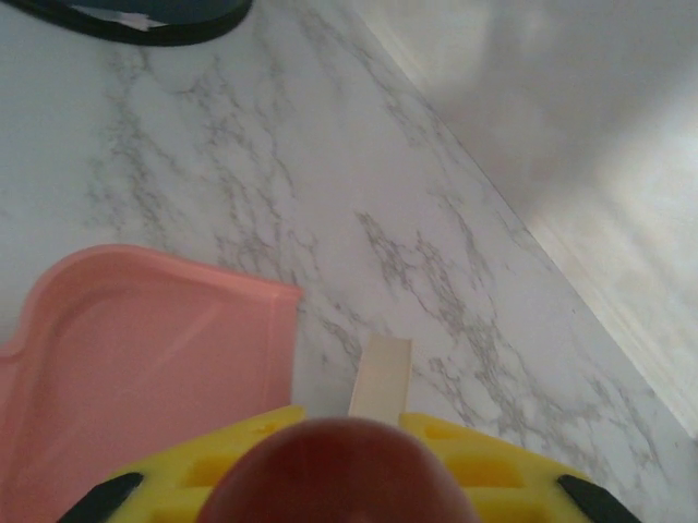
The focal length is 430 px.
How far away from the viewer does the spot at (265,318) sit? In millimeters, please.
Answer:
244
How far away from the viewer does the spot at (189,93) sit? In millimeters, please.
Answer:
284
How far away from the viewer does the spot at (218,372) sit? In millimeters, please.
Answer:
220
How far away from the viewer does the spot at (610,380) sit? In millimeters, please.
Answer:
387
